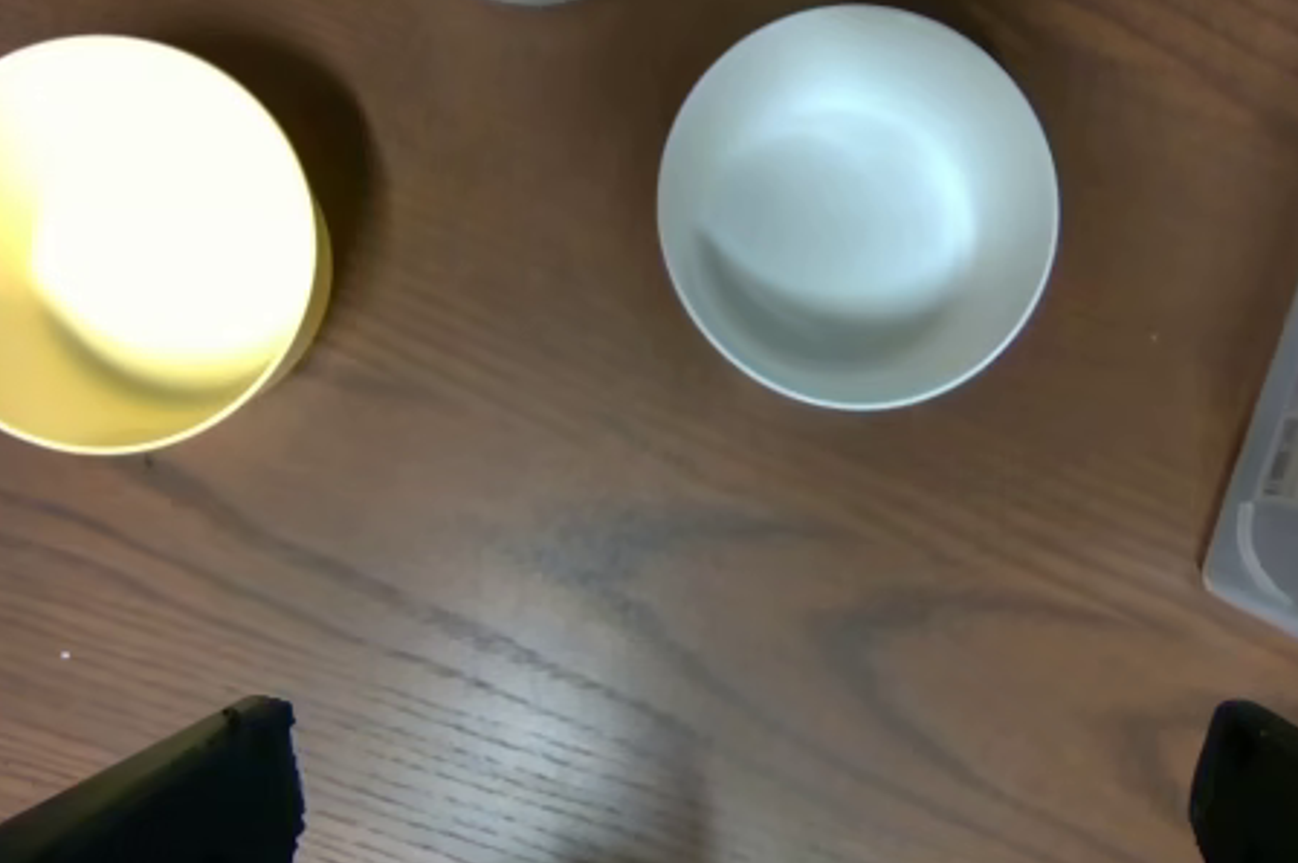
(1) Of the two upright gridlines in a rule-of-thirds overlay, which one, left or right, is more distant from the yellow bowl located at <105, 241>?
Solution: right
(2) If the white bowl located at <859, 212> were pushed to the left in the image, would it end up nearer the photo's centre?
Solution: yes
